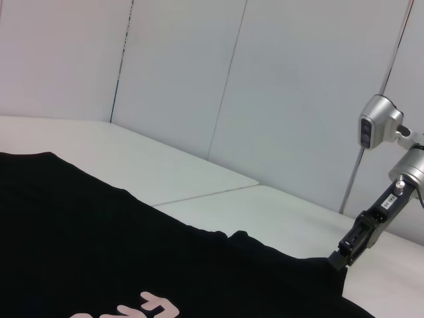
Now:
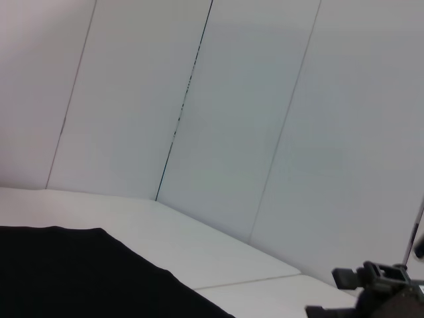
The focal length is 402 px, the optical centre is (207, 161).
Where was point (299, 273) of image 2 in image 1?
[257, 184]
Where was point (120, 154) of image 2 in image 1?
[66, 75]
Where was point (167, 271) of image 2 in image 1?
[124, 190]
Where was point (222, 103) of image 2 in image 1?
[172, 12]
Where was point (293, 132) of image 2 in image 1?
[248, 42]
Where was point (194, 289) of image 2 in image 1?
[153, 205]
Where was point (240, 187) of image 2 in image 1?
[196, 103]
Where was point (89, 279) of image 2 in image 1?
[39, 203]
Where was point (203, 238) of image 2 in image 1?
[161, 157]
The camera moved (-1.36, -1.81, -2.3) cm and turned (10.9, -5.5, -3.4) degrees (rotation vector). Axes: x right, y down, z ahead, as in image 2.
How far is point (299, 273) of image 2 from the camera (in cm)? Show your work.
Same point in image 1: (257, 184)
Lens distortion: small
Corrected for the turn = (257, 184) rotated by (-10.9, 5.5, 3.4) degrees = (295, 268)
Shift in y = 268 - 273 = -5 px, too small to triangulate
Estimated depth ~ 96.9 cm
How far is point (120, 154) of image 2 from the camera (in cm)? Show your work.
Same point in image 1: (66, 75)
Lens distortion: small
Corrected for the turn = (66, 75) rotated by (-10.9, 5.5, 3.4) degrees = (114, 147)
Shift in y = 147 - 154 = -7 px, too small to triangulate
Estimated depth ~ 118.2 cm
